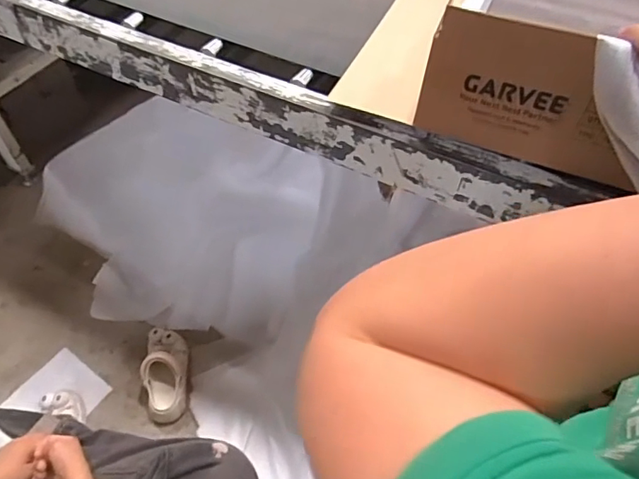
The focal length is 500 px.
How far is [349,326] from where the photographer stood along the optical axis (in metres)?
0.194

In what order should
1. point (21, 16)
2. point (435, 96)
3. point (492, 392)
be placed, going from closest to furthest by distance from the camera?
1. point (492, 392)
2. point (435, 96)
3. point (21, 16)

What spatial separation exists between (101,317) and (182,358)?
0.252 metres

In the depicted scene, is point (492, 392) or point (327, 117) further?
point (327, 117)

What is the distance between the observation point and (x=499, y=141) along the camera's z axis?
735mm

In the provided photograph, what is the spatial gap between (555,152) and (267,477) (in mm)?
917

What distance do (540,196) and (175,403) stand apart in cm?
101.8

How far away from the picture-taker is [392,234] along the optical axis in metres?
1.355

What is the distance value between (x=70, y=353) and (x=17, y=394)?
0.568 ft

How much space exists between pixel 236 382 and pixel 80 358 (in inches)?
18.05

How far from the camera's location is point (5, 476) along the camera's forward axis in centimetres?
72.1

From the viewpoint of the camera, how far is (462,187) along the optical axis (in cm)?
79.3

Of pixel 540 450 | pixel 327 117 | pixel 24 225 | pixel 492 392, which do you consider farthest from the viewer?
pixel 24 225

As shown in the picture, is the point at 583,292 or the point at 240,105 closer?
the point at 583,292

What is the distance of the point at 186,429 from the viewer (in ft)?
4.170

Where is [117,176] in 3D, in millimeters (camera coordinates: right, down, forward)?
(-621, -192, 1514)

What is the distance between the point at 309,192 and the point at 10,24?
0.827m

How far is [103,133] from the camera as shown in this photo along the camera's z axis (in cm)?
152.4

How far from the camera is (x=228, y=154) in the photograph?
148.5 cm

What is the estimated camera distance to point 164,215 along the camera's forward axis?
151.2 cm

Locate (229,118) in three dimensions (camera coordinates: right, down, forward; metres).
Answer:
(-0.173, -0.230, 0.948)

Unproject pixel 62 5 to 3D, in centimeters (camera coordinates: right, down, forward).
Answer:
(-53.5, -48.6, 102.3)

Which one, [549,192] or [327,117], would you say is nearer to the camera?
[549,192]
